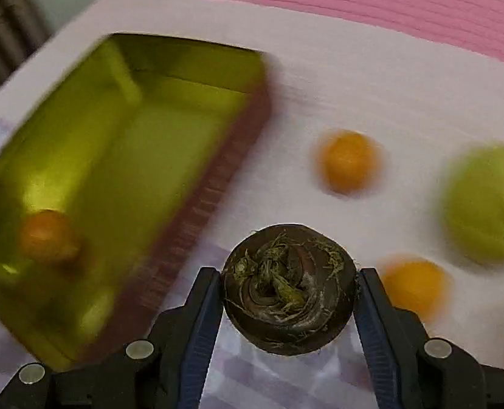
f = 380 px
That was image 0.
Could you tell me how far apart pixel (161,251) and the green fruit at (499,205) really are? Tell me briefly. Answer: approx 17.5 cm
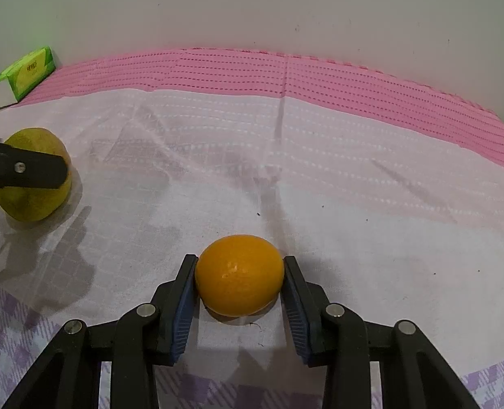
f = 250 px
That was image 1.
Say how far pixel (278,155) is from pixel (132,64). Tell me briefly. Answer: I get 29.3 cm.
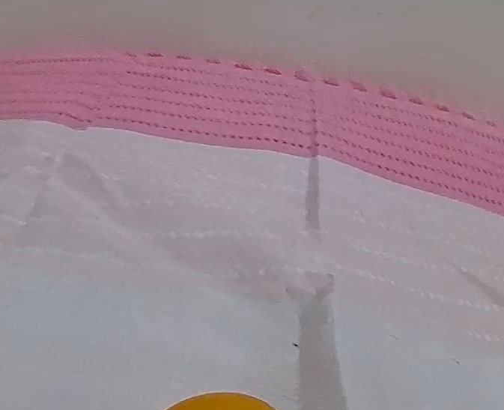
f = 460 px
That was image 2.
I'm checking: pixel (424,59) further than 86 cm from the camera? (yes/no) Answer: No.
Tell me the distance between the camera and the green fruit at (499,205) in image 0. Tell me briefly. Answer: It's about 15.2 cm away.
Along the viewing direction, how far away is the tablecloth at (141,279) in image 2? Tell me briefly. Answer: Around 18.1 cm.
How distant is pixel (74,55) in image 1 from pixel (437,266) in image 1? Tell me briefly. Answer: approx 60.0 cm
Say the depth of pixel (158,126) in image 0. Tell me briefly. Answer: 29.2 cm or so.
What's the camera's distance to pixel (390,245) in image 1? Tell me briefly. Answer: Pixel (390,245) in image 1 sits about 13.8 cm away.
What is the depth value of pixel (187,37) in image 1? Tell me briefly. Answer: 31.7 cm, roughly.
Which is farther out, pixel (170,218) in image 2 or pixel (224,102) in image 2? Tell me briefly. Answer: I think pixel (224,102) in image 2.
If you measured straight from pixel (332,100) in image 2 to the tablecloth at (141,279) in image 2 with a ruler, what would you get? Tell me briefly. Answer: Best guess: 24.0 cm.
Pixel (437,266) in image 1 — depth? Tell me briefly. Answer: Looks like 12.9 cm.
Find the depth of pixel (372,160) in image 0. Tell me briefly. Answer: The depth is 21.7 cm.
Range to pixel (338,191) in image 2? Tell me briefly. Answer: About 25.4 cm.
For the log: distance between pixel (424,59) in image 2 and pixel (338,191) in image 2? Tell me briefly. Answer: My estimate is 21.2 cm.
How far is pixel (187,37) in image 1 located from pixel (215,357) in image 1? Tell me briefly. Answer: That's roughly 40.4 cm.
